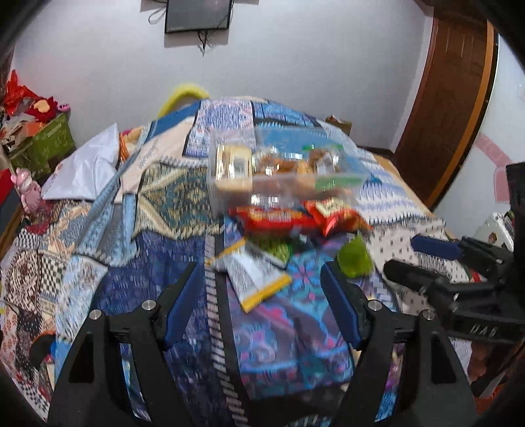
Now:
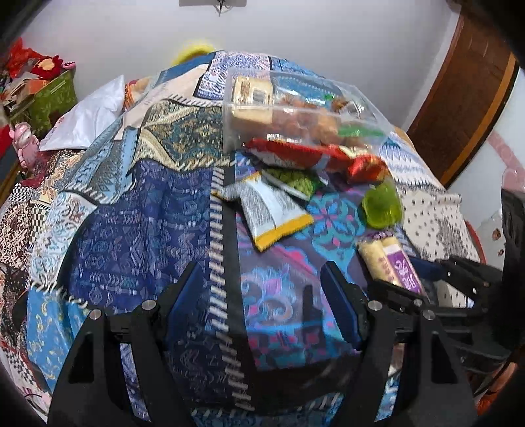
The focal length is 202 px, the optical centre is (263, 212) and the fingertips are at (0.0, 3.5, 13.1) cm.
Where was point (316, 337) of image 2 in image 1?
[294, 374]
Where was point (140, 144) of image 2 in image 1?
[139, 213]
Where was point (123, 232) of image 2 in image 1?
[135, 295]
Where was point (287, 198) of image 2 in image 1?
[267, 265]
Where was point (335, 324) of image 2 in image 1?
[310, 363]
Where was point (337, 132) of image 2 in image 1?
[314, 186]
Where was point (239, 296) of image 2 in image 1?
[233, 345]
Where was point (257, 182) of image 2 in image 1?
[241, 253]
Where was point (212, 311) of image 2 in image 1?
[213, 357]
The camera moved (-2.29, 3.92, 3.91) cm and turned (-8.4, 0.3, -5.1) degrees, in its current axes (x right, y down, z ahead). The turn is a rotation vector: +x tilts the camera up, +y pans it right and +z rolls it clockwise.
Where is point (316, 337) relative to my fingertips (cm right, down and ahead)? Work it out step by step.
In image 1: (294, 374)
Lens distortion: too large to triangulate
Depth ≈ 12.5 cm
Right of the camera ≈ 3.9 cm
Down from the camera ≈ 9.2 cm
Offset = (right, down, depth) − fingertips = (3.9, 9.2, 12.5) − (0.0, 3.5, 13.1) = (3.9, 5.7, -0.6) cm
Is that point where the fingertips would close? no
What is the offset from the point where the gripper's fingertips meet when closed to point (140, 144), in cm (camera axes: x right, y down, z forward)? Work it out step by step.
In image 1: (139, 213)
Lens distortion: too large to triangulate
Depth ≈ 23.6 cm
Right of the camera ≈ -17.3 cm
Down from the camera ≈ -9.6 cm
Offset = (right, down, depth) − fingertips = (-17.3, -9.6, 23.6) − (0.0, 3.5, 13.1) = (-17.3, -13.1, 10.5) cm
Is that point where the fingertips would close? no
